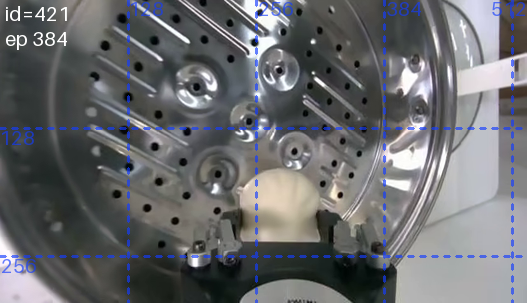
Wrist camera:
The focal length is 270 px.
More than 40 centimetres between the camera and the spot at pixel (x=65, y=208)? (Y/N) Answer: N.
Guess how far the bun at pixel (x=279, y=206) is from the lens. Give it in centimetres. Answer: Approx. 23.1 centimetres.
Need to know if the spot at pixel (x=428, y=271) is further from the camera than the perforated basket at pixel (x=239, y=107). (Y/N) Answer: Y.
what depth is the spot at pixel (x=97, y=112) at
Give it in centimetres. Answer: Approx. 19.3 centimetres.
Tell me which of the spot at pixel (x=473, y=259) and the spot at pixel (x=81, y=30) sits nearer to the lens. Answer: The spot at pixel (x=81, y=30).
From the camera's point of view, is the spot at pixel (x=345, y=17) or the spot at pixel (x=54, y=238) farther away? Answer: The spot at pixel (x=345, y=17).
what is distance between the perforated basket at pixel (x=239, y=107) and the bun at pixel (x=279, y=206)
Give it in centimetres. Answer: Approx. 9.0 centimetres.
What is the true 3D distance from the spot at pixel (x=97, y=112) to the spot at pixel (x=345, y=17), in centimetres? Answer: Approx. 22.3 centimetres.
